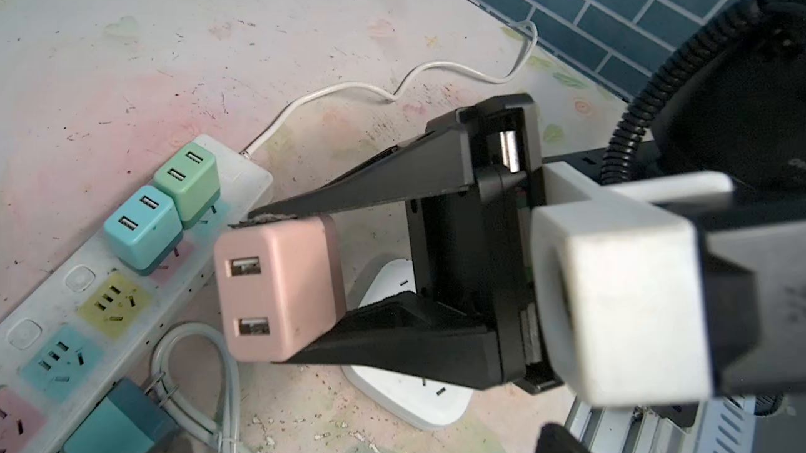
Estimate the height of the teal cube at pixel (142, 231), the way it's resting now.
Its top is 7.8 centimetres up.

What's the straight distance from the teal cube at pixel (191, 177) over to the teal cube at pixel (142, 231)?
It comes to 4.6 centimetres.

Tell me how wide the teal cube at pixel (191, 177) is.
3.8 centimetres wide.

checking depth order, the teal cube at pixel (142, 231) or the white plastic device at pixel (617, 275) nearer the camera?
The white plastic device sits closer.

